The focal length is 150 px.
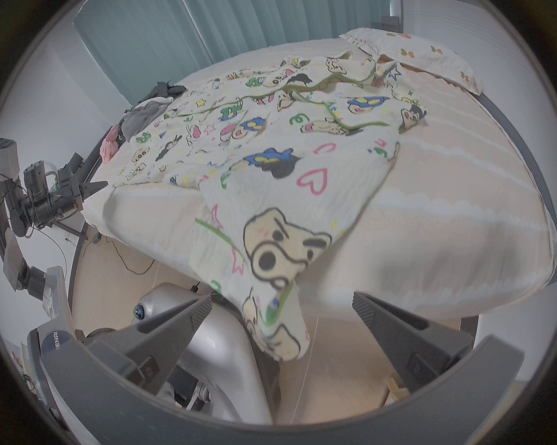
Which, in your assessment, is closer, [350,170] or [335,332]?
[350,170]

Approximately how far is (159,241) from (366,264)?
21.2 cm

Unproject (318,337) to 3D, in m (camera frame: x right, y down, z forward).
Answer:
(0.128, 0.361, 0.395)

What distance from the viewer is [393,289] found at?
8.4 cm

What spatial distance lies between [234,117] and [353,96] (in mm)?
171

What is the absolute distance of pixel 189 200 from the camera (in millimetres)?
149

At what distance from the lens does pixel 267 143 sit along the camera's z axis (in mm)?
141

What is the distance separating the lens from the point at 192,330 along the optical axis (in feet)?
0.21

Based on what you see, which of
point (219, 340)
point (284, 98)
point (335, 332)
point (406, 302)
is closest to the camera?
point (406, 302)

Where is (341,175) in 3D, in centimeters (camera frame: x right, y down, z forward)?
(4.6, -3.4, 10.2)

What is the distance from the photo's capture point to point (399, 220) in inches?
3.67

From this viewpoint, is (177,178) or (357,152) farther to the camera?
(177,178)

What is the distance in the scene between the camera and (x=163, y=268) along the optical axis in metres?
0.64

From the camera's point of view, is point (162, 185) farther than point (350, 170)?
Yes

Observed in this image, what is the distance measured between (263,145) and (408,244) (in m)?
0.15

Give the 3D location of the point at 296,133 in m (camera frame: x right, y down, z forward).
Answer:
(0.018, -0.090, 0.137)

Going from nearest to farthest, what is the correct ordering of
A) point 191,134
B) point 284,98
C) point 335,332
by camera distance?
point 284,98 → point 191,134 → point 335,332

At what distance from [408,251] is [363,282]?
0.134 ft

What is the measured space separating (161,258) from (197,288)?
394 mm

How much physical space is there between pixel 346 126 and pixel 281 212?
11.4cm

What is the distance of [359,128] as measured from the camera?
4.72 inches

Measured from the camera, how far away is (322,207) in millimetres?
96

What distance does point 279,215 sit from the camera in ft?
0.31
